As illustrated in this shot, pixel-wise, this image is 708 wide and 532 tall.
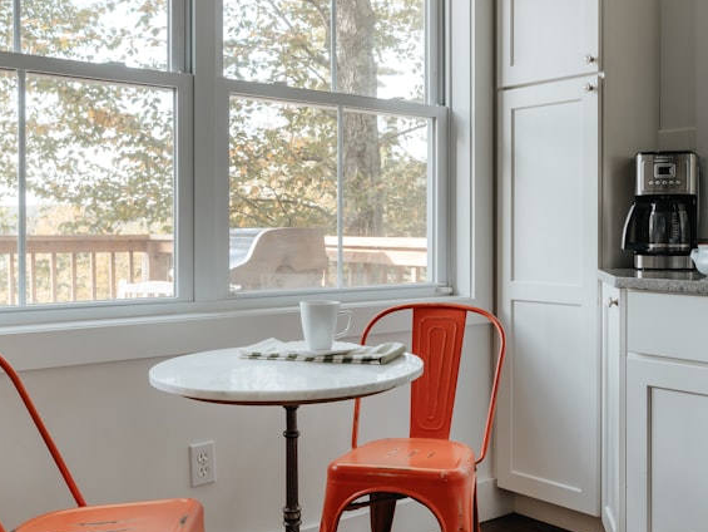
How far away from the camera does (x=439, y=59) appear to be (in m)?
3.13

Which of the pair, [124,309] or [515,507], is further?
[515,507]

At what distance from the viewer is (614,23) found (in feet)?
8.81

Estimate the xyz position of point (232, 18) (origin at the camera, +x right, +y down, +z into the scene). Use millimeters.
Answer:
(-376, -777, 2619)

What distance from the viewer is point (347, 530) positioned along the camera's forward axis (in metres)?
2.75

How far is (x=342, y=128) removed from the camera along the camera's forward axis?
9.41ft

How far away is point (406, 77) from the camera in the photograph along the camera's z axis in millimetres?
3048

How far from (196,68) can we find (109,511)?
1286 millimetres

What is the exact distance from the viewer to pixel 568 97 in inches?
109

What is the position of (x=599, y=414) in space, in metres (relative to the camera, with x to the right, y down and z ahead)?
(0.82, 0.50, 2.69)

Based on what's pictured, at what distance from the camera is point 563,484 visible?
2.84 metres

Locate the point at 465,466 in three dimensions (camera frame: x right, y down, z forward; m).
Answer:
(0.29, 0.51, 2.10)

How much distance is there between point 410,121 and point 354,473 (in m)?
1.43

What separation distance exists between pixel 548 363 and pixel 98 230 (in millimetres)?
1545

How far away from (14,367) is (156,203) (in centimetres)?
61

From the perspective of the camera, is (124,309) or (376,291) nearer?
(124,309)

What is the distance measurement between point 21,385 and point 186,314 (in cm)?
66

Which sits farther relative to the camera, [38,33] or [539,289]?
[539,289]

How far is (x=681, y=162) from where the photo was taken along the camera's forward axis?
8.51 ft

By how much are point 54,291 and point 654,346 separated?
1648 mm

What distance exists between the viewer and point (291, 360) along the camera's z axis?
201 centimetres
